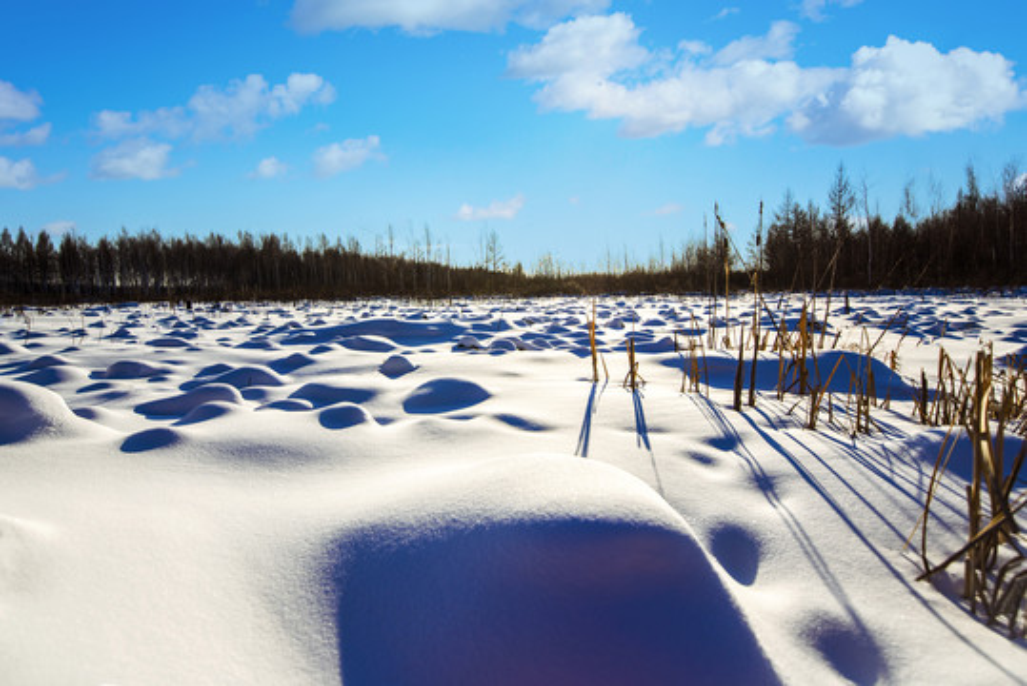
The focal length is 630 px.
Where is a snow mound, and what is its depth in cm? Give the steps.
Location: (189, 401)
Opposite edges: (138, 412), (237, 389)
Apparent size = sqrt((237 - 138)^2 + (412 - 389)^2) = 102 px
Physical size: about 65.0 cm
Distance from the camera = focal length * physical size / apparent size = 630 * 65.0 / 102 = 401.5 cm
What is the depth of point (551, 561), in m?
1.795
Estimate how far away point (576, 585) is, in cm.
176.8
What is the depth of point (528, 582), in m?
1.766
